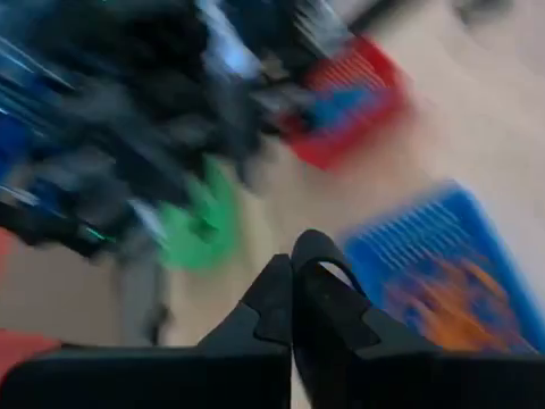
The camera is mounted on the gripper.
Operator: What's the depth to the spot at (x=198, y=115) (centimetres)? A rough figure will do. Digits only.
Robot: 24
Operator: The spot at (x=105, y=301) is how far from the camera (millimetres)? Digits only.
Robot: 2402
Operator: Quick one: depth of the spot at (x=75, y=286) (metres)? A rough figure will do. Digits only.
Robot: 2.30
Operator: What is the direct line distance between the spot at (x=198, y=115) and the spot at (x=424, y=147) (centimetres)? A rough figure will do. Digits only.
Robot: 26
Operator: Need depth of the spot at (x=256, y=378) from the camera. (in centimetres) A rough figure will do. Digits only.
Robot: 3
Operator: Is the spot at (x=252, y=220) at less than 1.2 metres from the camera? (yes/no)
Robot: yes
